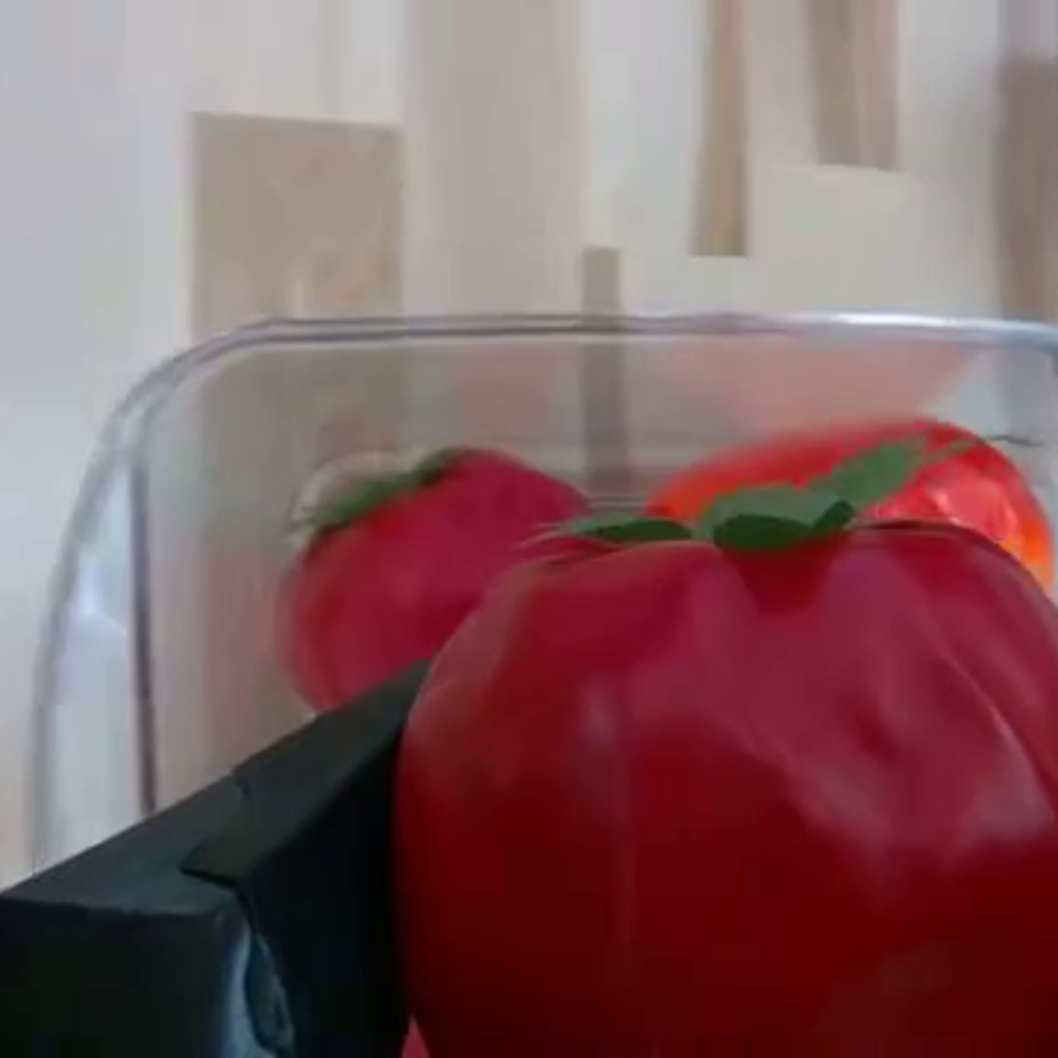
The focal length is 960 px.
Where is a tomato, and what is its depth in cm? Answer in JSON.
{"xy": [424, 530], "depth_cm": 16.2}
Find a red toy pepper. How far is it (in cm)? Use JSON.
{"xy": [765, 806], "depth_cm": 6.5}
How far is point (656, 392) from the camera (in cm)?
24.1
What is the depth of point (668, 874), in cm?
6.5
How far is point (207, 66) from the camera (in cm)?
21.5
